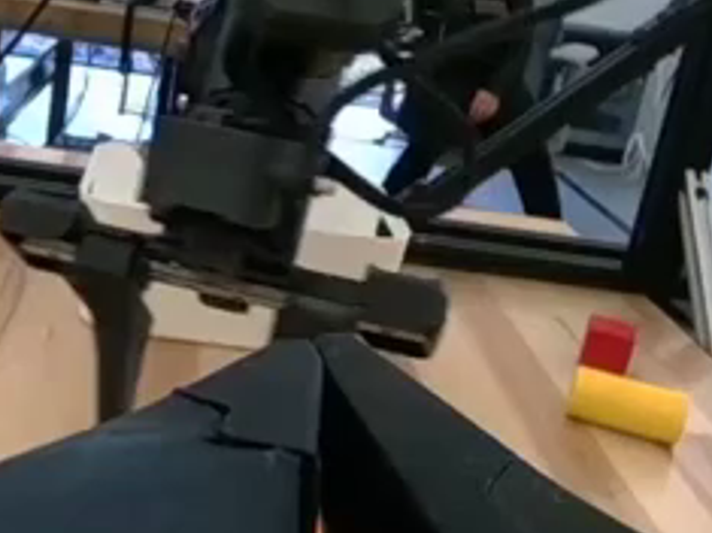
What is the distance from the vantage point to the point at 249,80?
1.243 feet

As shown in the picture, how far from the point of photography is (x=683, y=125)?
0.815 meters

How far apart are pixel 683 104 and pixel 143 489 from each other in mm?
809

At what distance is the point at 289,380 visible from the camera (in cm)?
9.2

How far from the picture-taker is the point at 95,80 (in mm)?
3299

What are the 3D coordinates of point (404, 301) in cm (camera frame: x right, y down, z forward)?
(1.7, 1.3, 38.2)

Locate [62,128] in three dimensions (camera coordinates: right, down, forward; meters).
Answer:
(-0.970, -0.453, 3.113)

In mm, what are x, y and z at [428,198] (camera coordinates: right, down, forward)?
(54, -55, 795)

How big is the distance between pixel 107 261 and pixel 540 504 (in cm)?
33.1

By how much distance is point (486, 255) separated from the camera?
824 millimetres

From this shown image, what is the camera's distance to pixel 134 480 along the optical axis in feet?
0.207

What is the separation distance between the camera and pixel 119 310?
38.3 cm

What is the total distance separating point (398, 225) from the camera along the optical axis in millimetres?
629

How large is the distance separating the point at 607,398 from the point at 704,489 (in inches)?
2.72

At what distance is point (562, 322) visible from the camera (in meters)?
0.751

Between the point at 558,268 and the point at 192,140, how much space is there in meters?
0.544

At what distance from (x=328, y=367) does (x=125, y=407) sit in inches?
12.43
